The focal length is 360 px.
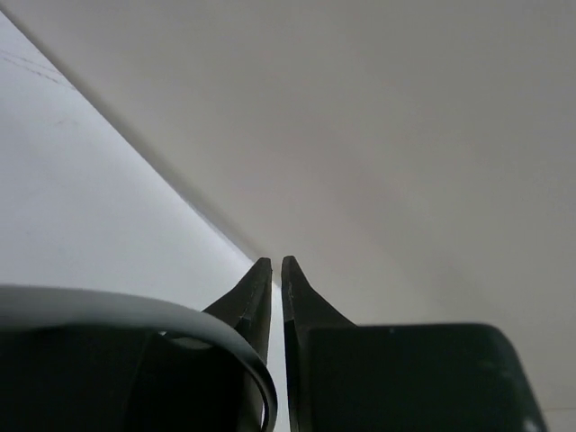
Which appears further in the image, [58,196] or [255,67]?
[58,196]

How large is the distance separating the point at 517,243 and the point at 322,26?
32.2 centimetres

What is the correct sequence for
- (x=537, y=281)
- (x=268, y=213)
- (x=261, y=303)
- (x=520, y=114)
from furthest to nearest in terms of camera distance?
(x=268, y=213) → (x=537, y=281) → (x=520, y=114) → (x=261, y=303)

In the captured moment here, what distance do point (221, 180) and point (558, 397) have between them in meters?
0.587

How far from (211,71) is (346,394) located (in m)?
0.487

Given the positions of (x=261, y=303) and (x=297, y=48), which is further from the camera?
(x=297, y=48)

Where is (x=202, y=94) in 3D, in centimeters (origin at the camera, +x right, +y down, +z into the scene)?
(-12.1, -17.1, 48.7)

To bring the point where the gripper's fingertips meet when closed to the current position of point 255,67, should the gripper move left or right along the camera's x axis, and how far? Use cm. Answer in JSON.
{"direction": "left", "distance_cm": 3.7}

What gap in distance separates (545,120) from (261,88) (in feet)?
0.996

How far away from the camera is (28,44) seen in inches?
22.77

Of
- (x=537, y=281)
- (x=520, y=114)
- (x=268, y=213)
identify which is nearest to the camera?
(x=520, y=114)

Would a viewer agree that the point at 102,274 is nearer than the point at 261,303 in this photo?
No

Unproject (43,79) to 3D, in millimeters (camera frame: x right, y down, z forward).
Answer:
(-397, -224, 567)

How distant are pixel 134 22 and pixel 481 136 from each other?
1.490 ft

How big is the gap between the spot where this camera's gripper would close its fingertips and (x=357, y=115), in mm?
300

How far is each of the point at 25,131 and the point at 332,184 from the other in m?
0.455

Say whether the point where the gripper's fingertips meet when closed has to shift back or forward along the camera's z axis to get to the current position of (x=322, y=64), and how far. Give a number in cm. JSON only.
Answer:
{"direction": "forward", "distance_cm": 23.9}

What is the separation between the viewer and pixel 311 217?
522mm

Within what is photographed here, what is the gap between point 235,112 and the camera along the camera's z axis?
47.9 cm

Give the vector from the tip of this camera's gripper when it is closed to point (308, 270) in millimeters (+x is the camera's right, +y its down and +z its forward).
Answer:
(36, 67, 446)

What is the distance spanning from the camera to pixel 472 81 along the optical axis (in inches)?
13.14

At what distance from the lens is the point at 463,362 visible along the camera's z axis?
0.032 m

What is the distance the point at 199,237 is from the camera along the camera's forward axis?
60.1 cm

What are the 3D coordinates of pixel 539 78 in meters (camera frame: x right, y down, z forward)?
(0.221, -0.124, 0.310)

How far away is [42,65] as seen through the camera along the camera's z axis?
576mm

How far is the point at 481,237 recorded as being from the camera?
1.367 feet

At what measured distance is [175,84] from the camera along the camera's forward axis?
0.498m
